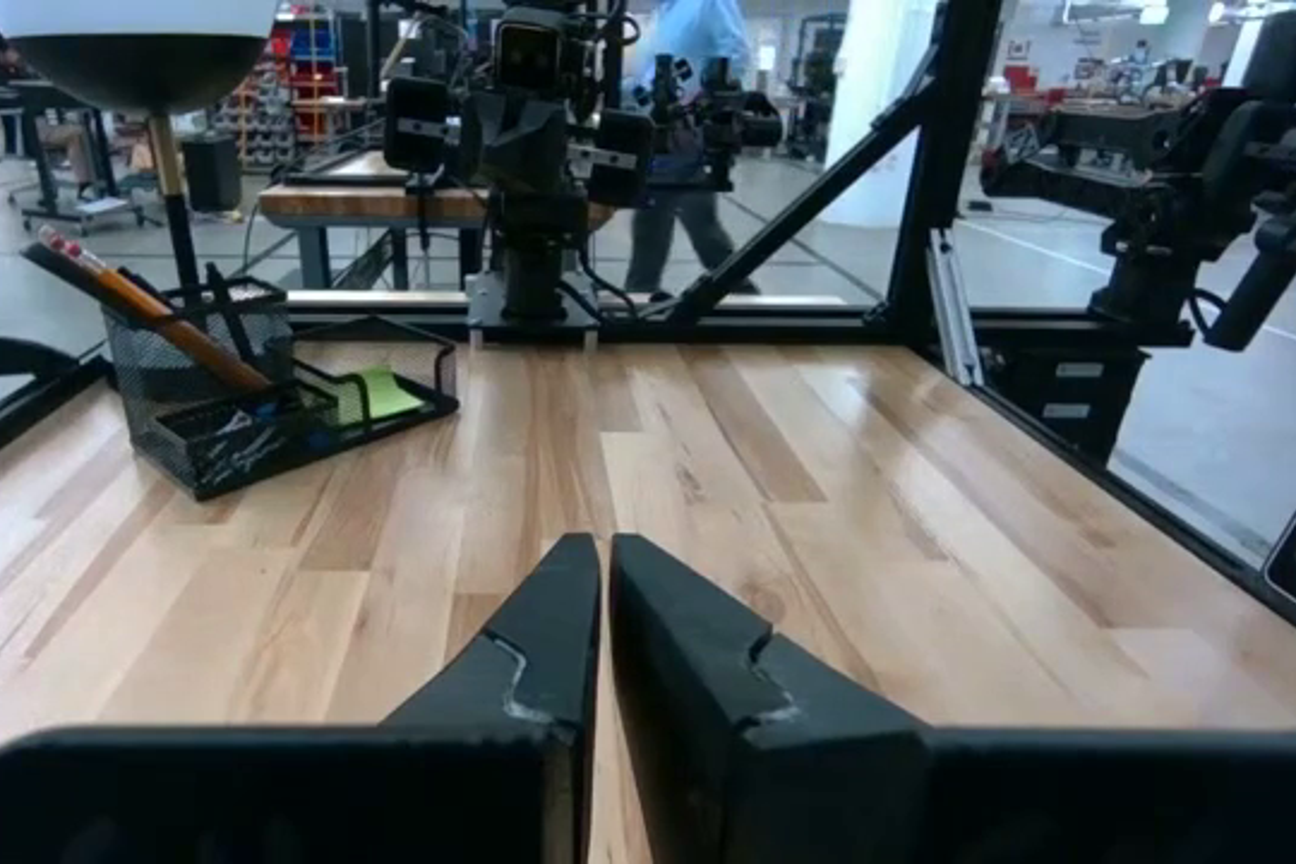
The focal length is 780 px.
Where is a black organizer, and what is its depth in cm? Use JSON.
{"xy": [296, 421], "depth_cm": 51.4}
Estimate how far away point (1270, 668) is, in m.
0.346
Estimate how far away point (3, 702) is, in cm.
31.8
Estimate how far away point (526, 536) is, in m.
0.439
